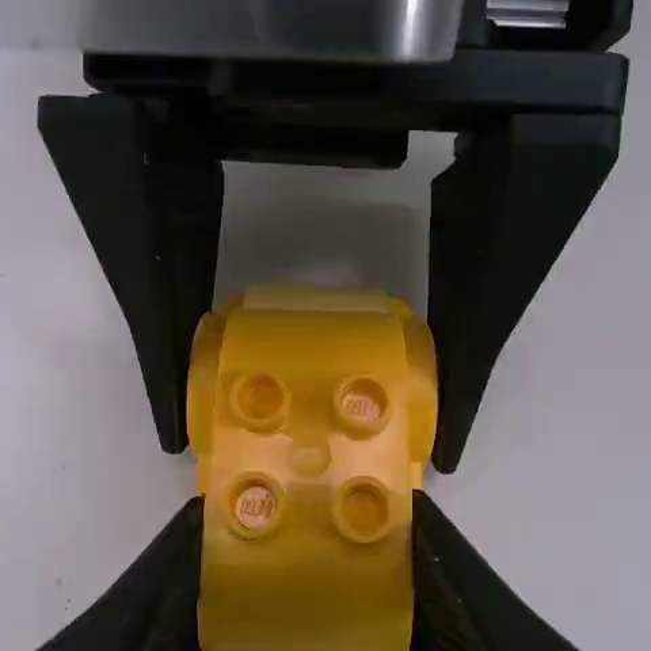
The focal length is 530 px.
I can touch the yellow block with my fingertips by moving 1mm right, 26mm up and 4mm forward.
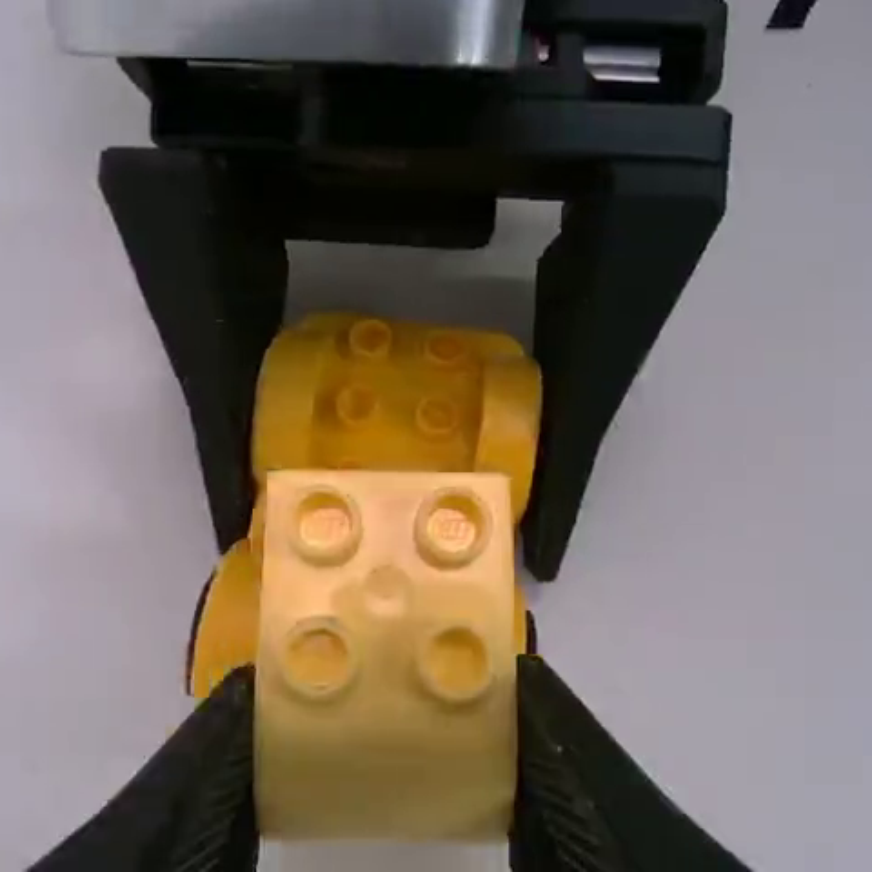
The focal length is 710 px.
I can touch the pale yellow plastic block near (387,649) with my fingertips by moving 0mm left, 12mm up and 4mm back.
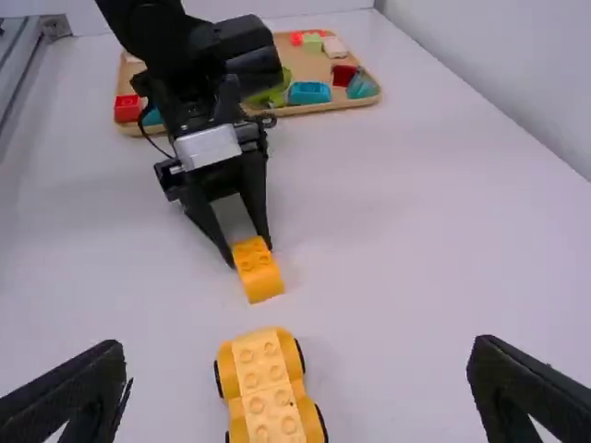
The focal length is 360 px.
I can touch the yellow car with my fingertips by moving 25mm left, 112mm down and 99mm forward.
